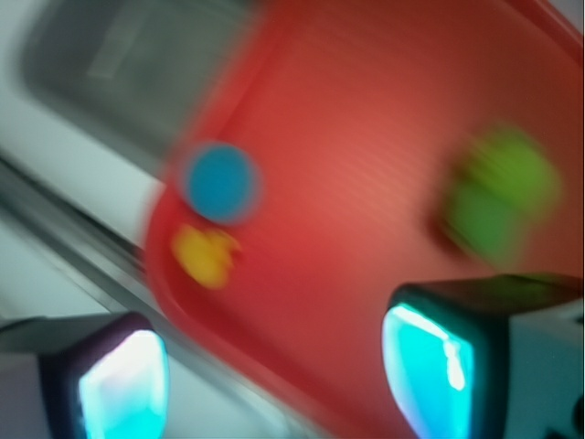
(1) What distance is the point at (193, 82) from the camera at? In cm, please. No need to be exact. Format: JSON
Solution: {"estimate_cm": 24}
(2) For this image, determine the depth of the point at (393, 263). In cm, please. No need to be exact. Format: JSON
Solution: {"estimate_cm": 17}
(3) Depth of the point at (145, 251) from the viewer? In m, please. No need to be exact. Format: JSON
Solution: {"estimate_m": 0.17}
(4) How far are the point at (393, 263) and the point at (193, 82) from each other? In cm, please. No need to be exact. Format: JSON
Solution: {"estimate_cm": 20}
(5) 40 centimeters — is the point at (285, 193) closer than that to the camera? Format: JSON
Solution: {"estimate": true}
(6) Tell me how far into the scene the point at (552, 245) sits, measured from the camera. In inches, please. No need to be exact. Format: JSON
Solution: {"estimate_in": 6}
